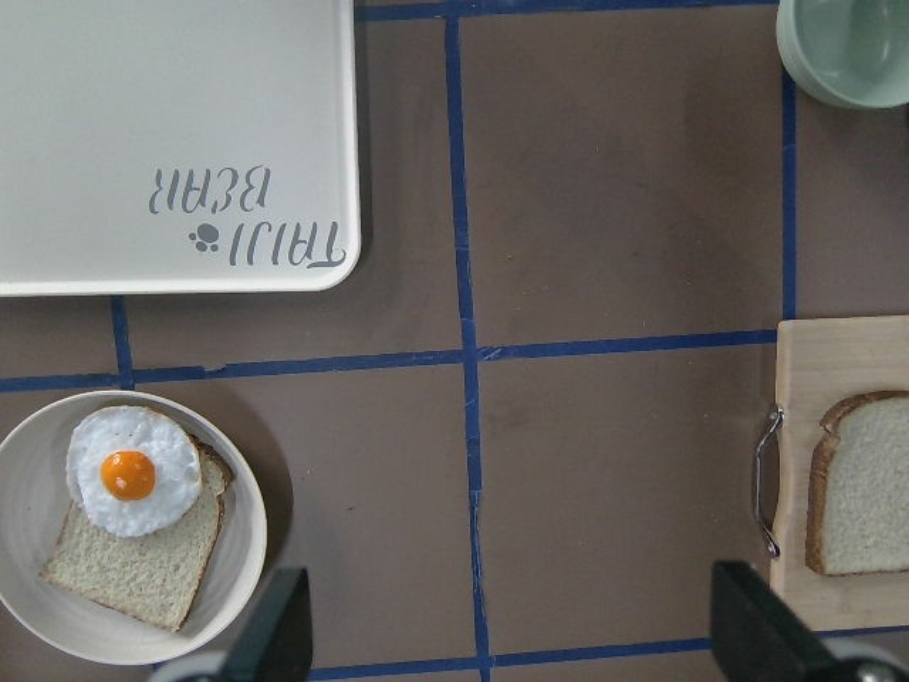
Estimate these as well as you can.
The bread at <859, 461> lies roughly 42 centimeters from the fingertips.
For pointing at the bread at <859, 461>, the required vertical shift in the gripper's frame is down.
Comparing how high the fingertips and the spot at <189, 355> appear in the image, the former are lower.
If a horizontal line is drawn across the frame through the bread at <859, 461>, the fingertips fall below it.
